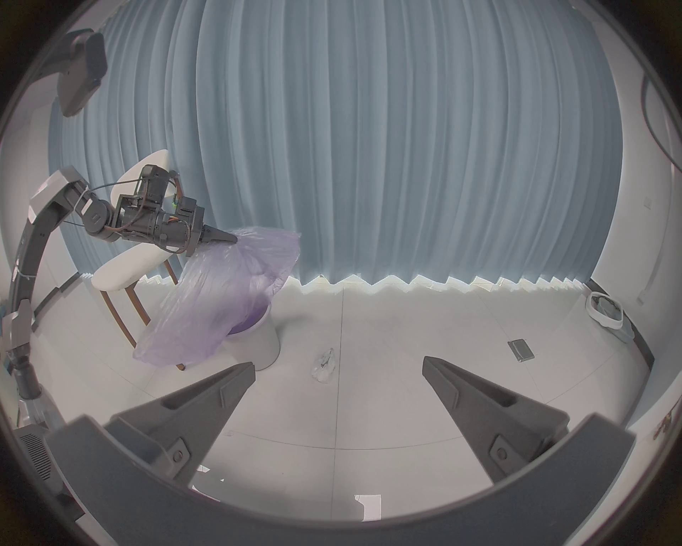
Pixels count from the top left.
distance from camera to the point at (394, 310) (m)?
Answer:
0.836 m
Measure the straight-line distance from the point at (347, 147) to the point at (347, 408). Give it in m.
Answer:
0.955 m
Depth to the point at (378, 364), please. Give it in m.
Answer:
0.617 m
